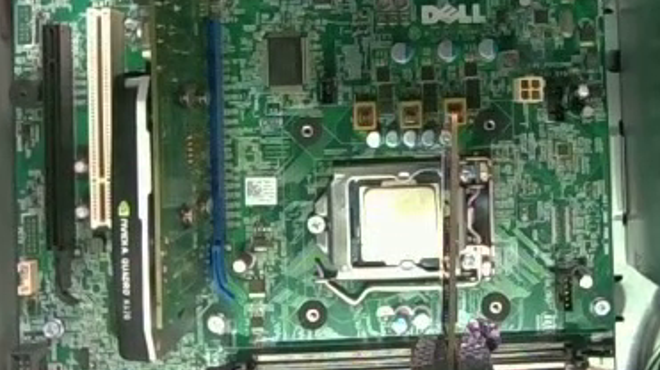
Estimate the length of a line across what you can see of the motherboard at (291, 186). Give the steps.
Physical size ≈ 24.3 cm
Edges: (16, 186), (607, 186)
Size in pixels = 607 - 16 = 591 px
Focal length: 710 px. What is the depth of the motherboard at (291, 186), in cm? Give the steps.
Distance = focal length × physical size / size in pixels = 710 × 24.3 / 591 = 29.2 cm
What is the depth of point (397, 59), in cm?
28.5
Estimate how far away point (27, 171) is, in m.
0.286
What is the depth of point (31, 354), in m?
0.277
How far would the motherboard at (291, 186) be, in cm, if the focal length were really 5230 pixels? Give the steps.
Distance = focal length × physical size / size in pixels = 5230 × 24.3 / 591 = 215.0 cm
